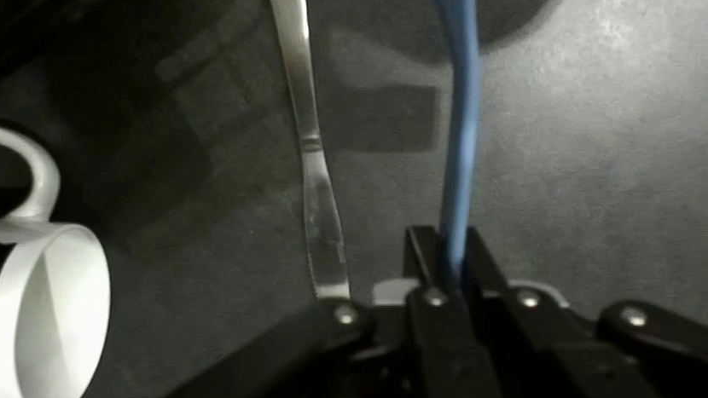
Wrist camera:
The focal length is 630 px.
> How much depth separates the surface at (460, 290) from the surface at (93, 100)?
About 15.1cm.
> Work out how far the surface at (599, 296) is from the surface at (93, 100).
About 25.9cm.
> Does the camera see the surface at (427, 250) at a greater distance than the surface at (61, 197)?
No.
